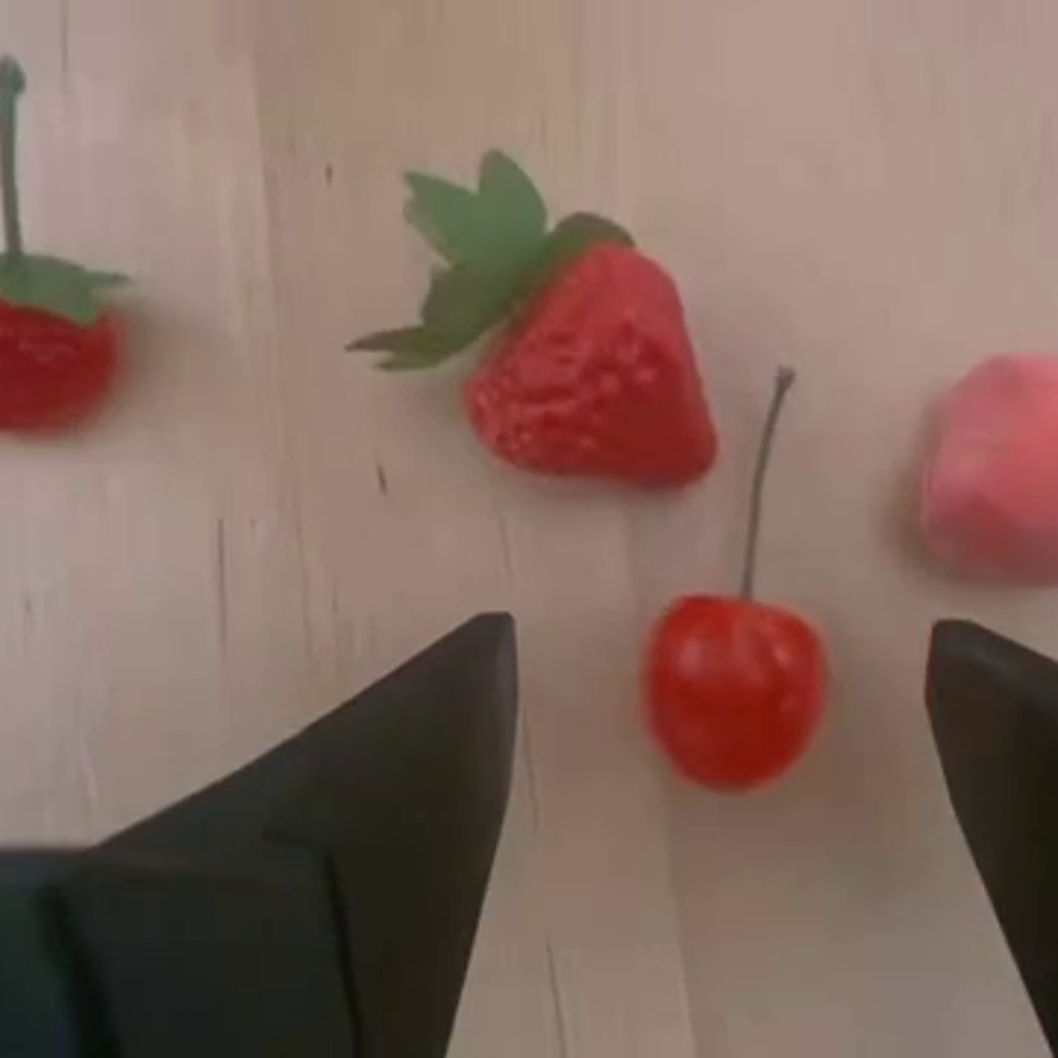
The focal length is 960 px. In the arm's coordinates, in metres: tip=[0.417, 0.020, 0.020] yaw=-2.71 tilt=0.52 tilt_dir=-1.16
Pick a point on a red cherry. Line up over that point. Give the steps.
Red cherry: at (739, 656)
Where the gripper would land: (723, 688)
Offset right in the image ≈ 0.002 m
Offset up in the image ≈ 0.004 m
Image right, in the arm's axes = (cos(yaw), sin(yaw)) = (cos(-2.71), sin(-2.71)) = (-0.908, -0.418)
Image up, in the arm's axes = (-sin(yaw), cos(yaw)) = (0.418, -0.908)
Move = offset right · image right + offset up · image up = 0.002 · (-0.908, -0.418) + 0.004 · (0.418, -0.908) = (0.000, -0.004) m
Goal = tip + move = (0.417, 0.020) + (0.000, -0.004) = (0.417, 0.016) m
Length of the move = √(0.000² + (-0.004)²) = 0.004 m
Lined up to begin with (within 0.02 m)? 0.004 < 0.02, so yes
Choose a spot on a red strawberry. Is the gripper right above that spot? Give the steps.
Red strawberry: at (589, 407)
Where the gripper would land: (723, 688)
Offset right in the image ≈ -0.016 m
Offset up in the image ≈ 0.034 m
Image right, in the arm's axes = (cos(yaw), sin(yaw)) = (cos(-2.71), sin(-2.71)) = (-0.908, -0.418)
Image up, in the arm's axes = (-sin(yaw), cos(yaw)) = (0.418, -0.908)
Move = offset right · image right + offset up · image up = -0.016 · (-0.908, -0.418) + 0.034 · (0.418, -0.908) = (0.029, -0.024) m
Goal = tip + move = (0.417, 0.020) + (0.029, -0.024) = (0.446, -0.004) m
Length of the move = √(0.029² + (-0.024)²) = 0.038 m
Lined up (within 0.02 m)? 0.038 ≥ 0.02, so no
